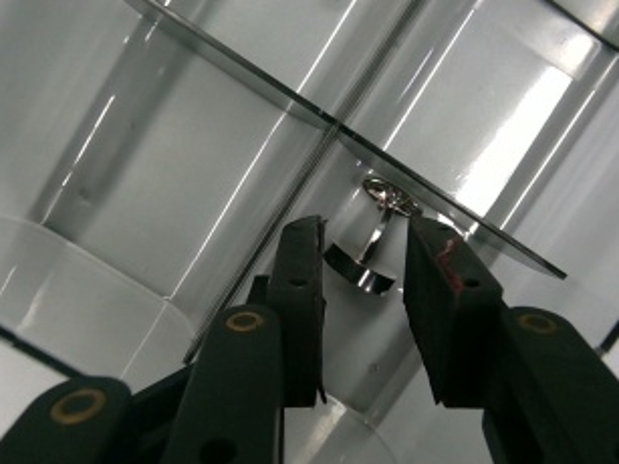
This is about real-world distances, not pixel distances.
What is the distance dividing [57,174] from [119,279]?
31 mm

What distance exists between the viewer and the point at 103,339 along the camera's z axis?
0.288ft

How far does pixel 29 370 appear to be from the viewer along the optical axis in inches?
4.71

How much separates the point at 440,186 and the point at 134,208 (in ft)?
0.26

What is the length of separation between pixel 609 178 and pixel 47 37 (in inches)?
5.78

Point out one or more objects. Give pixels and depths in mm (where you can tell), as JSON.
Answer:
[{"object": "divider", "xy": [198, 47]}, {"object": "silver cufflink", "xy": [359, 269], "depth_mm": 86}]

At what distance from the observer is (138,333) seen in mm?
98

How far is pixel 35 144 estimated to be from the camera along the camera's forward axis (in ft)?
0.36

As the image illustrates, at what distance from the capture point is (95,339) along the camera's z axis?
86 millimetres

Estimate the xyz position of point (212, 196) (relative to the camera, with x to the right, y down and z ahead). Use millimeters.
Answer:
(-25, -9, 113)

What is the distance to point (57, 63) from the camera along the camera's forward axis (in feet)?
0.35

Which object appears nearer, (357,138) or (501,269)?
(357,138)

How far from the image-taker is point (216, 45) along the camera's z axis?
86 mm

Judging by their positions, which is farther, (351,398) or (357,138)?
(351,398)

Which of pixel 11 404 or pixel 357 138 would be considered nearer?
pixel 357 138

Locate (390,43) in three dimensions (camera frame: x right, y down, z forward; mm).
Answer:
(20, -47, 108)

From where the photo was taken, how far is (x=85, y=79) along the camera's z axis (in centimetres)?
10.8
